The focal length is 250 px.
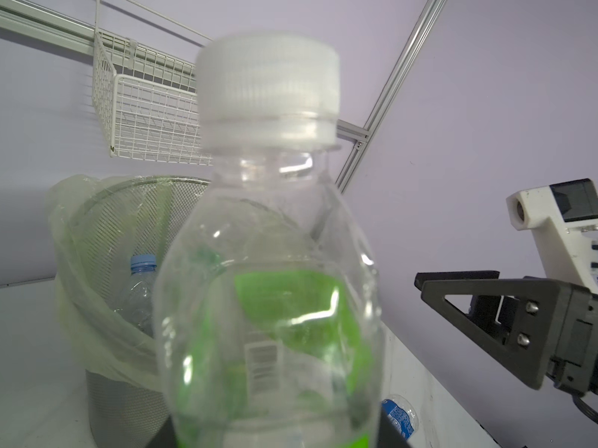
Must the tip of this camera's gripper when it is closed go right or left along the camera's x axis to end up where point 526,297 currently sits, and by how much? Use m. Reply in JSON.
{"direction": "right", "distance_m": 0.159}

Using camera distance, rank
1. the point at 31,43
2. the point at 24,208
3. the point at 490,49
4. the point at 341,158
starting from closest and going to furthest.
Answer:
the point at 31,43
the point at 24,208
the point at 490,49
the point at 341,158

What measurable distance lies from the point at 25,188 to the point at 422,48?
2.994 feet

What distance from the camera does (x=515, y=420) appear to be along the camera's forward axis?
62.9 cm

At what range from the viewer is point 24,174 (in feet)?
1.123

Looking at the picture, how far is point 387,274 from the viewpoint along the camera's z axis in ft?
2.684

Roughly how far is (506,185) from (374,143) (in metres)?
0.348

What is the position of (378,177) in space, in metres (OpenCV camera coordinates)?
(0.248, -0.137, 0.813)

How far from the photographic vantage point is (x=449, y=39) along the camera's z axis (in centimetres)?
65.9

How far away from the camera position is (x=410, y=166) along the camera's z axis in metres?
0.746

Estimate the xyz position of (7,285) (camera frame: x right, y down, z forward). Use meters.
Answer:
(-0.497, 0.098, 0.396)

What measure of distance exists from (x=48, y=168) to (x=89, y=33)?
19.9 centimetres

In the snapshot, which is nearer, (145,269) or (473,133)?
(145,269)

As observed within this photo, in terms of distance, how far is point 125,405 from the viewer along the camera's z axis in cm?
21.3

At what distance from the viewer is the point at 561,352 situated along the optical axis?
0.566 ft

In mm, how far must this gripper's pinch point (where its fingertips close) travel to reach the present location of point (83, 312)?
142

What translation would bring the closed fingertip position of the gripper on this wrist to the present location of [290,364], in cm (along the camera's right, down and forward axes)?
(0.5, -1.9, -3.8)

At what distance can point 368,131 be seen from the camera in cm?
79.5

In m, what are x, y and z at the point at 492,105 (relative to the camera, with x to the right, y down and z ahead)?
(0.444, -0.256, 0.613)

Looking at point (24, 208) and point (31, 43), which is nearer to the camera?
point (31, 43)

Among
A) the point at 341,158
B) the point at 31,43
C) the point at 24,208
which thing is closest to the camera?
the point at 31,43

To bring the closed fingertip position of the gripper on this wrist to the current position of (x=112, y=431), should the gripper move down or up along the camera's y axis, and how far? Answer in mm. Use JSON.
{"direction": "down", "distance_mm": 159}

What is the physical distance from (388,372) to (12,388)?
67.2 centimetres

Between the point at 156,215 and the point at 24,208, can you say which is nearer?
the point at 156,215

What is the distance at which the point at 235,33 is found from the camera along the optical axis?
409 millimetres

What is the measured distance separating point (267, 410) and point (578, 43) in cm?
80.0
